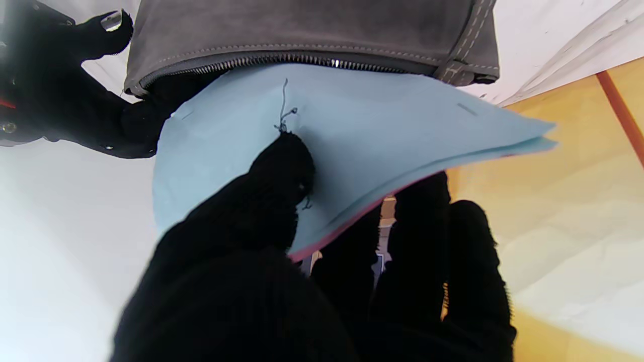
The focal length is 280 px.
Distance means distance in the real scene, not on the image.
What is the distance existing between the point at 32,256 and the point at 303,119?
106.3 centimetres

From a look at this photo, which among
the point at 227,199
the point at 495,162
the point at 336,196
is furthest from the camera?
the point at 495,162

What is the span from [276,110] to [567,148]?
0.419 meters

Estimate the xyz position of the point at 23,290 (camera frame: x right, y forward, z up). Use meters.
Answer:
(-0.834, 0.754, -0.301)

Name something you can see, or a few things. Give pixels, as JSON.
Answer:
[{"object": "zipper teeth", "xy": [282, 60]}]

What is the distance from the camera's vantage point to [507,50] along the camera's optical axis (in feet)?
1.093

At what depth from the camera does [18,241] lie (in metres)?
0.744

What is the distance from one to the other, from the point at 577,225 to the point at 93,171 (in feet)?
3.966

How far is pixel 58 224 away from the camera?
822mm

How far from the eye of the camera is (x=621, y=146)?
0.318 meters

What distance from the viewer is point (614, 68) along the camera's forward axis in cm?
35.2

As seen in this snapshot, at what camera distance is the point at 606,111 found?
0.343 metres

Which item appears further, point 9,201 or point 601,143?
point 9,201

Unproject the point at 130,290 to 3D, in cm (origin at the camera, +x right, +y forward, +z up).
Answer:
(-68.8, 98.5, -38.5)

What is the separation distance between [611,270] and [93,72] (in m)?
0.739

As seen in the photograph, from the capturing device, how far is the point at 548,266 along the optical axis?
0.337 metres

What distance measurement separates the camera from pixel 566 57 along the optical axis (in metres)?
0.336

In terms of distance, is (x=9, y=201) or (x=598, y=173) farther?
(x=9, y=201)
